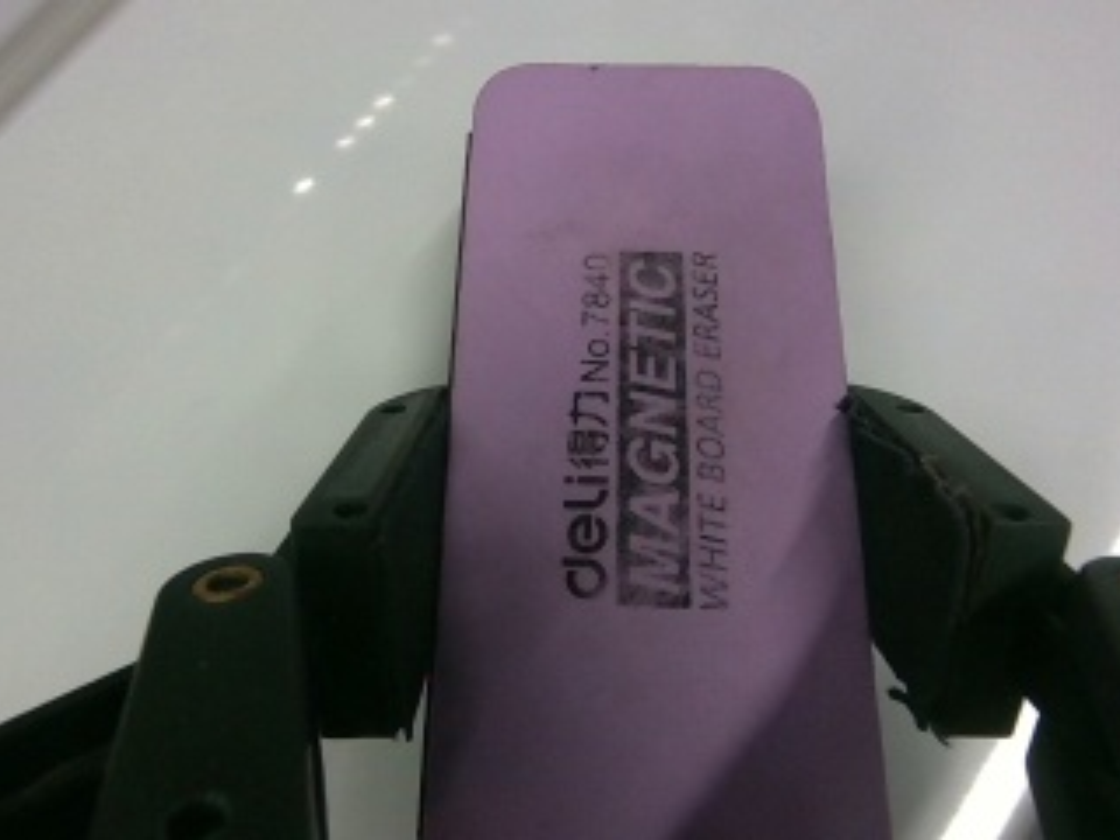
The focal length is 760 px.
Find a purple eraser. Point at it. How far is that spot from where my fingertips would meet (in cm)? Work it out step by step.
Where the fingertips would meet: pixel (635, 471), depth ≈ 11.4 cm
Purple eraser: pixel (656, 677), depth ≈ 7.7 cm
Ahead = object depth - fingertip depth = 7.7 - 11.4 = -3.7 cm
Right of the fingertips ≈ -0.1 cm
Down from the fingertips ≈ 1.8 cm
Total distance = √(ahead² + right² + down²) = √((-3.7)² + (-0.1)² + 1.8²) = 4.1 cm
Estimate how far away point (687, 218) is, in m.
0.09
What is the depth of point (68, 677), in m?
0.13
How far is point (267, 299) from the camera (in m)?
0.15
